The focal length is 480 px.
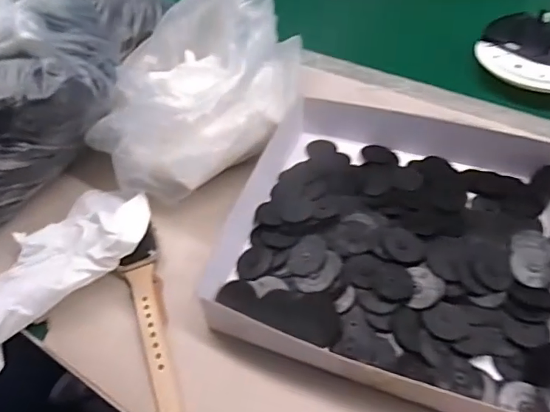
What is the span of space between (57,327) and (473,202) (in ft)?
1.025

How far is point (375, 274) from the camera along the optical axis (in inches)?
12.50

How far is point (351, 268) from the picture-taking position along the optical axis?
321 mm

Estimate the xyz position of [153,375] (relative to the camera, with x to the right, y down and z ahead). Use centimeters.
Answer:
(-7.3, 10.1, 28.9)

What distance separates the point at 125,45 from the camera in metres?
0.503

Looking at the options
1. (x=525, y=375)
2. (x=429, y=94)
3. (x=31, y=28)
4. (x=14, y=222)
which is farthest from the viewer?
(x=429, y=94)

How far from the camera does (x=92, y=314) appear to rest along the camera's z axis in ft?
1.042

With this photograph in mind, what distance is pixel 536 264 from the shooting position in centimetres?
32.3

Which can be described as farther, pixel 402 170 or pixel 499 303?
pixel 402 170

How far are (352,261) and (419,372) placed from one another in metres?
0.077

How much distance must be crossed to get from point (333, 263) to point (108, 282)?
0.512 ft

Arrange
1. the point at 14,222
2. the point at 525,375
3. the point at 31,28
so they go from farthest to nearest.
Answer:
the point at 14,222 → the point at 31,28 → the point at 525,375

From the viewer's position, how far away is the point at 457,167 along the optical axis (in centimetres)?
39.6

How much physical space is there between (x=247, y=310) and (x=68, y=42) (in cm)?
24.1

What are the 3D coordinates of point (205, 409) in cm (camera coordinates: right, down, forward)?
(-4.1, 11.8, 28.3)

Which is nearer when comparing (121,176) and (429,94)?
(121,176)

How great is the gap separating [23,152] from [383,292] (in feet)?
0.900

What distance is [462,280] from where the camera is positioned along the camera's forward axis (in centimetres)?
31.5

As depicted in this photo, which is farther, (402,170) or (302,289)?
(402,170)

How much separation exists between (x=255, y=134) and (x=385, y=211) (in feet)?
0.376

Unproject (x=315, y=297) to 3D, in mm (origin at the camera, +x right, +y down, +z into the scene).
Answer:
(26, 58, 315)

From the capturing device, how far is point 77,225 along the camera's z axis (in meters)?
0.332

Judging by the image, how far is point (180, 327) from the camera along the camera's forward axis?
12.39 inches
